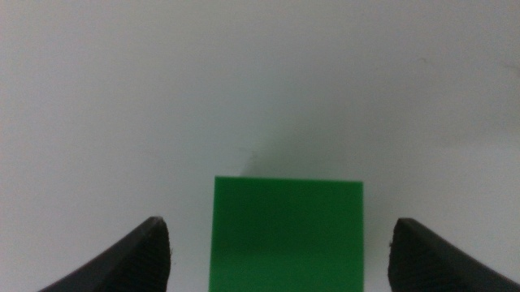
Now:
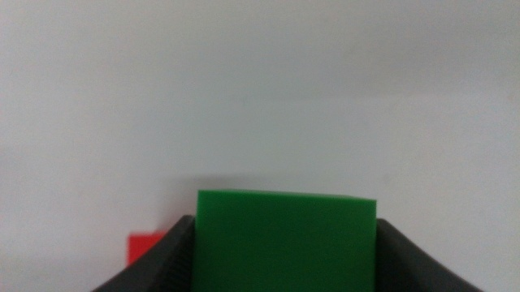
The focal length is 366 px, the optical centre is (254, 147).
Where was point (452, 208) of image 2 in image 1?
out of view
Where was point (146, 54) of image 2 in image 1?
out of view
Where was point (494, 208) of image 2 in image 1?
out of view
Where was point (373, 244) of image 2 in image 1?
on the gripper
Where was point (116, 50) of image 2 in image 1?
out of view
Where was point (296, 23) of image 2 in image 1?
[205, 152]
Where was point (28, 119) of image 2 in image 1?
out of view
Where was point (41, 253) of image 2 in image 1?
out of view
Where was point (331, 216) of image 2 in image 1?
on the gripper
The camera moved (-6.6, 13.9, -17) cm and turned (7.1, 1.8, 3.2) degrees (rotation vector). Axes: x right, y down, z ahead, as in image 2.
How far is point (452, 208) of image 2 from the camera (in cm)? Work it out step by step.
In image 1: out of view, so can't triangulate
Depth by eye ≈ 28.5 cm
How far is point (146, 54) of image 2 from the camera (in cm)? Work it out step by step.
In image 1: out of view, so can't triangulate
Depth by eye ≈ 34.0 cm
